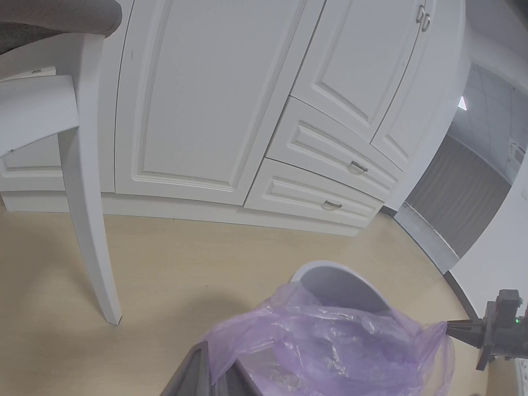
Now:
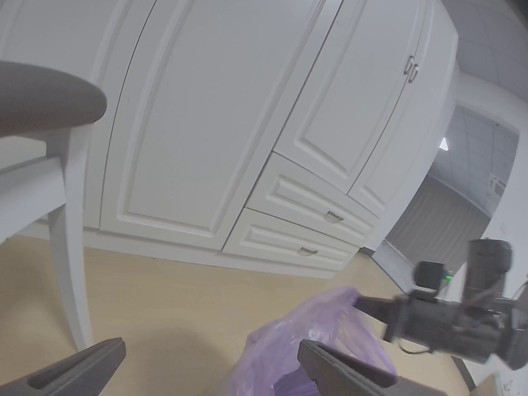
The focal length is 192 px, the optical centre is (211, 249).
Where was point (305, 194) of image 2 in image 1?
[327, 141]
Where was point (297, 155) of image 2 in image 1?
[316, 100]
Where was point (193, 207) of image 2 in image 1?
[211, 160]
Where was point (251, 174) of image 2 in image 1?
[269, 121]
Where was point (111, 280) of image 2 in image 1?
[132, 243]
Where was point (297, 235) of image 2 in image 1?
[320, 187]
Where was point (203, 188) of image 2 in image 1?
[220, 139]
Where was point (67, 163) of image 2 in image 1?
[79, 80]
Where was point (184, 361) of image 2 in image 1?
[213, 318]
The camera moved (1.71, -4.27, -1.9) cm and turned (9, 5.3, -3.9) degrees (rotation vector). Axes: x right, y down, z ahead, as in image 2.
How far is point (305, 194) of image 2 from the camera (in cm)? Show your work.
Same point in image 1: (327, 141)
Lens distortion: too large to triangulate
Estimated depth ≈ 58.9 cm
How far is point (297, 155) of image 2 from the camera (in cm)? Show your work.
Same point in image 1: (316, 100)
Lens distortion: too large to triangulate
Estimated depth ≈ 50.1 cm
